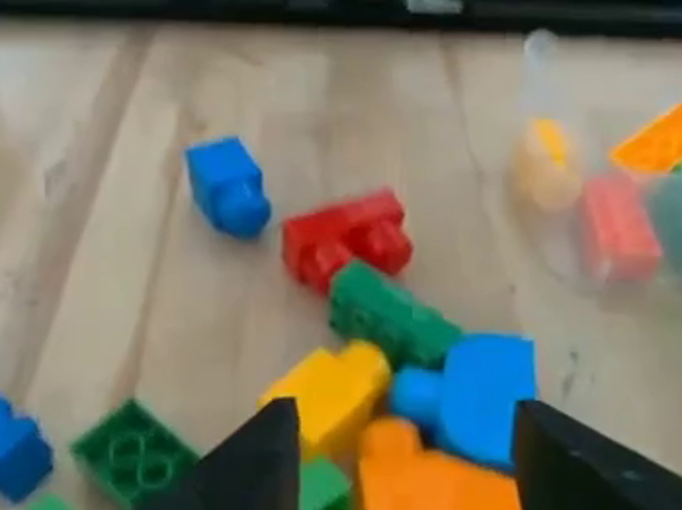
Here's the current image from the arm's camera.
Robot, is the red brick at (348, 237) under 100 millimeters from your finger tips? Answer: no
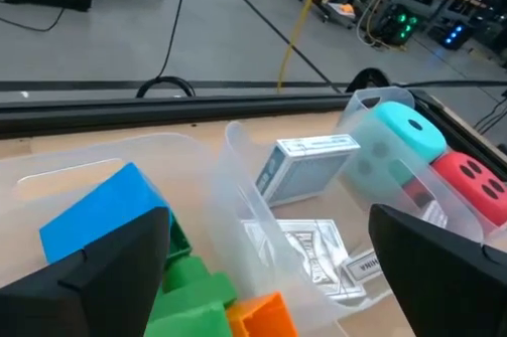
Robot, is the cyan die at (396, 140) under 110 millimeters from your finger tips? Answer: no
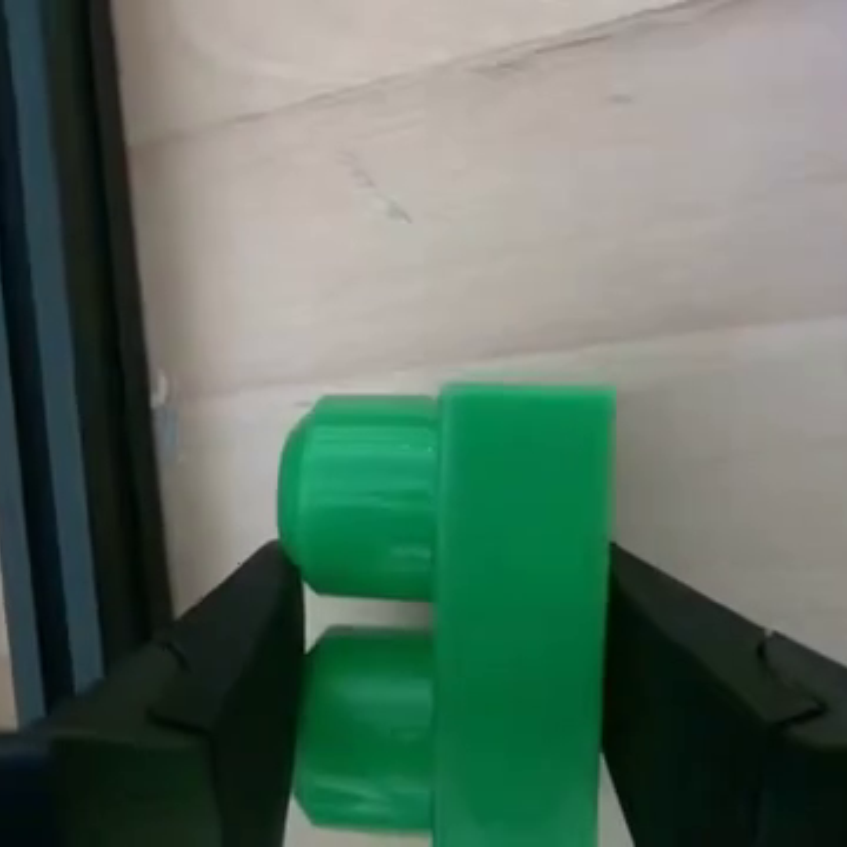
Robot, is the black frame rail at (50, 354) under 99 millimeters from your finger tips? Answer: yes
